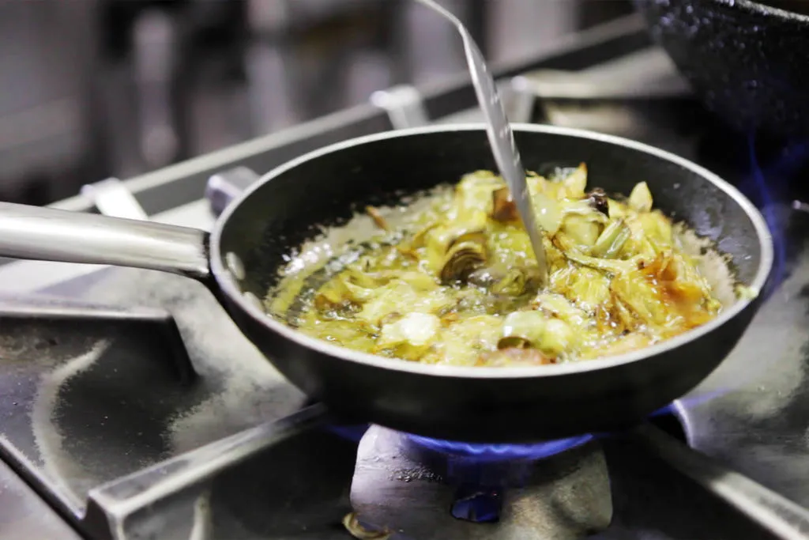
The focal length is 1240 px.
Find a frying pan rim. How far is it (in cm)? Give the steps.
Location: (481, 370)
Endpoints: (214, 273), (773, 261)
Apparent size = sqrt((773 - 214)**2 + (273 - 261)**2) = 559 px
Physical size ~ 25.0 cm
Depth = focal length * physical size / apparent size = 1240 * 25.0 / 559 = 55.5 cm
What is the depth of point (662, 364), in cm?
52.9
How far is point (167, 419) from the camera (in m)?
0.652
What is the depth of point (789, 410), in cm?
64.7
